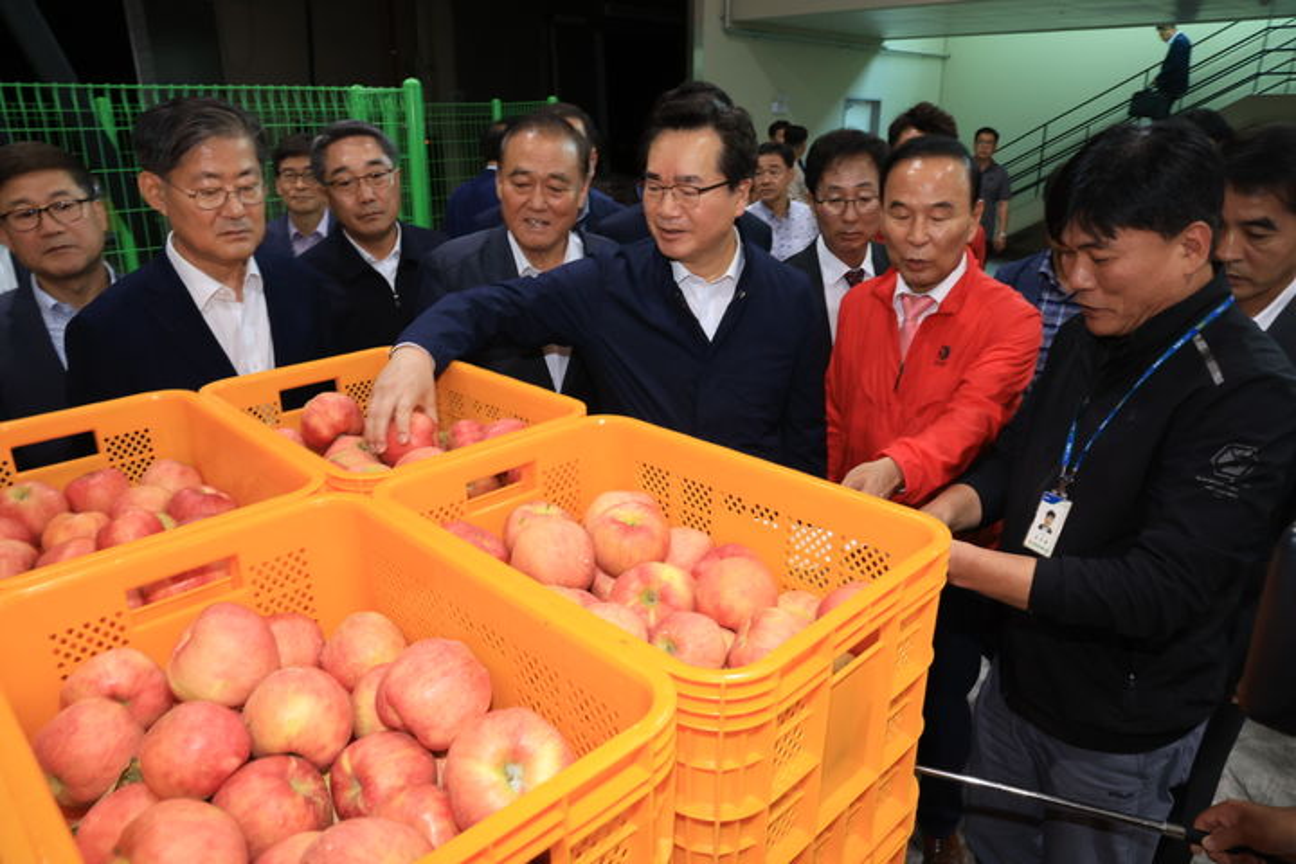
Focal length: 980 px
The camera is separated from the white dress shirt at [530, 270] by 2.01 m.
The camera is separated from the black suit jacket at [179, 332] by 1.56 m.
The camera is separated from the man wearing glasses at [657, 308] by 1.54 m.
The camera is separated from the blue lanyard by 1.17 m.
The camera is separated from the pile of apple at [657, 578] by 1.09 m.
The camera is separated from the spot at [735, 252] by 1.60 m.
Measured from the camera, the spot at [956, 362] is 1.58 m away.
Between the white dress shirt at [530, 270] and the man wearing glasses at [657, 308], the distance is 0.55 m.
